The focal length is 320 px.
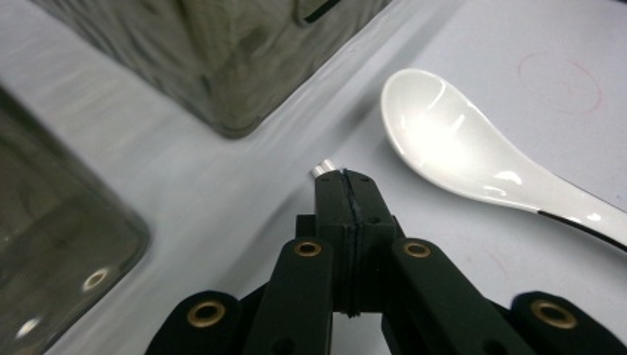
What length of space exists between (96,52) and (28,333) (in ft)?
0.383

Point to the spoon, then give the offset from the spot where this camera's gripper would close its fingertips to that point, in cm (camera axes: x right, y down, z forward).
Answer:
[457, 148], offset (4.8, -1.8, 1.6)

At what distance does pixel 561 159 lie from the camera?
131mm

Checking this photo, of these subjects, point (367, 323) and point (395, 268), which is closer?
point (395, 268)

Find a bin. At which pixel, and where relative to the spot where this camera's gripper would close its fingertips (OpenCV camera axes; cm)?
(215,51), offset (-3.8, -4.2, -2.4)

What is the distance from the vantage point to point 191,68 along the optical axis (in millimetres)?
98

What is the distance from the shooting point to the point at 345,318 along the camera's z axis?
0.092 meters

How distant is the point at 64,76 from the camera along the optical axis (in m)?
0.135

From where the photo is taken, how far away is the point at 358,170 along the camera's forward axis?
123mm

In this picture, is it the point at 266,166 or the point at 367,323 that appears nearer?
the point at 367,323

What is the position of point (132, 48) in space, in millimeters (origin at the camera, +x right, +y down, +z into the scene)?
(-66, -47, 116)

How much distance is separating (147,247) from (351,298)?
7.0 centimetres

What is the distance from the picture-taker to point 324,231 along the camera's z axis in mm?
75

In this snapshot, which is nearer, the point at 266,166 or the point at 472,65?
the point at 266,166

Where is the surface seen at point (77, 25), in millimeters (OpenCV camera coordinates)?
(-101, -65, 136)

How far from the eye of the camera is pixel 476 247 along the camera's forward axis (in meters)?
0.111

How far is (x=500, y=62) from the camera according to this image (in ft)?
0.509

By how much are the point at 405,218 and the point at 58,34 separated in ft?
0.566

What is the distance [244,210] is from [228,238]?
0.037ft
